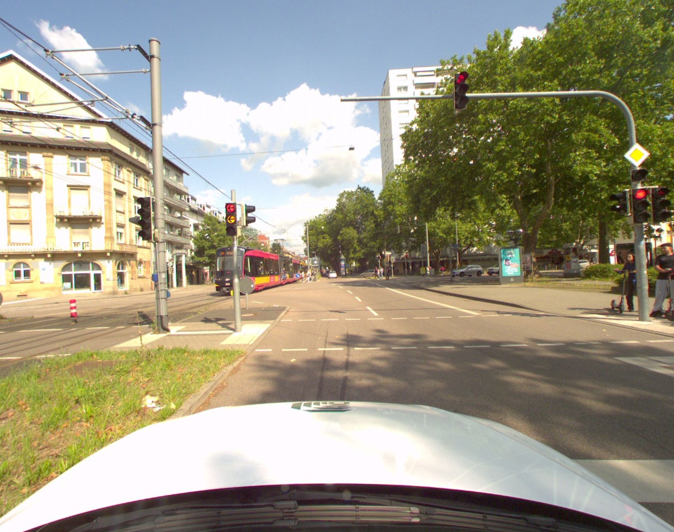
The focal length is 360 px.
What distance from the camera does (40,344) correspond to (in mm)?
8000

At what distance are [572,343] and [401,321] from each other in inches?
161

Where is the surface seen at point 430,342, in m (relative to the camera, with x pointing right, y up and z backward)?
(1.86, -1.51, -7.31)

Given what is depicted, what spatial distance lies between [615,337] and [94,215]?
139ft

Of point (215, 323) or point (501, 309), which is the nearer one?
point (215, 323)

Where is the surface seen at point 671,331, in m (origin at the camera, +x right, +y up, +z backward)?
(6.88, -1.35, -7.85)

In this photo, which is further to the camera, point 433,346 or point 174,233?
point 174,233

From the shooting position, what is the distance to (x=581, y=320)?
31.5 feet

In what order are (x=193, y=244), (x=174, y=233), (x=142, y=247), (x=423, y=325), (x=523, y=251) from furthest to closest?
1. (x=193, y=244)
2. (x=174, y=233)
3. (x=142, y=247)
4. (x=523, y=251)
5. (x=423, y=325)

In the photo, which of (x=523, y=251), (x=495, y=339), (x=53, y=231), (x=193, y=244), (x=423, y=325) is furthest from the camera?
(x=193, y=244)

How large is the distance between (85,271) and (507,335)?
40940mm

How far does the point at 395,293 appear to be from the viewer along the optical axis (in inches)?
880

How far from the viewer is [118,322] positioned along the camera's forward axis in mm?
11624

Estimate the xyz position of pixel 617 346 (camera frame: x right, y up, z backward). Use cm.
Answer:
(498, -142, -672)

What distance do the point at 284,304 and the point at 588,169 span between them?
17667mm

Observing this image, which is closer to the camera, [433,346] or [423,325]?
[433,346]

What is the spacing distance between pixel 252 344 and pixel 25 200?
40.2 m

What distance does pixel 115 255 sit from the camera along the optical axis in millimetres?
37568

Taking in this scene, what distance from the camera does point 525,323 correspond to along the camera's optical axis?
9369mm

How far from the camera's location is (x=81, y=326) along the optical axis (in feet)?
36.9

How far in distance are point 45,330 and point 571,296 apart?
18291mm

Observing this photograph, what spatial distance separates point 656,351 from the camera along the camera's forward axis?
6346 mm

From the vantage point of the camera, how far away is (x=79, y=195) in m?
35.7
